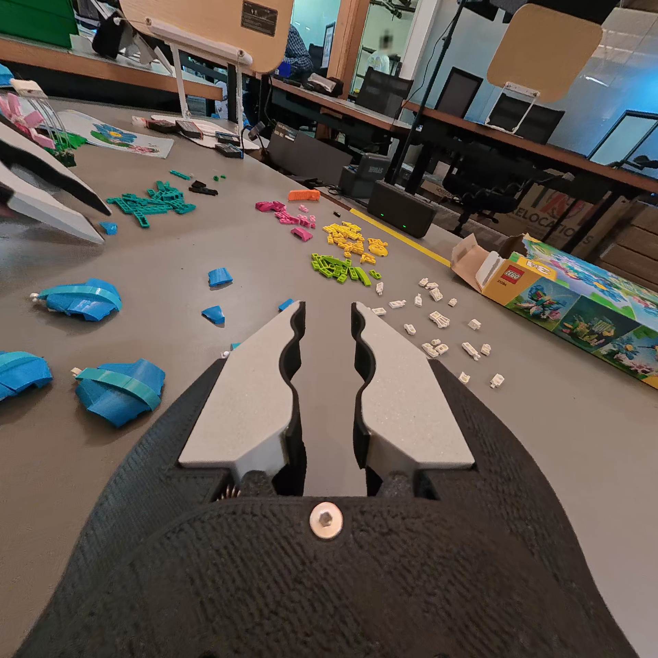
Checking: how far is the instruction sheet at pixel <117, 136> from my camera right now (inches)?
Its depth is about 20 in.
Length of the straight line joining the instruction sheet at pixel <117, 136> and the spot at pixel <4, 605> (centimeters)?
Looks like 66 cm.
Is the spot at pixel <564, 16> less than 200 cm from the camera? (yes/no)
yes
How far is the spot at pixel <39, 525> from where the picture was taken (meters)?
It's about 0.12 m away.
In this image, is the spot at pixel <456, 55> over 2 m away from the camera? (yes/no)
yes
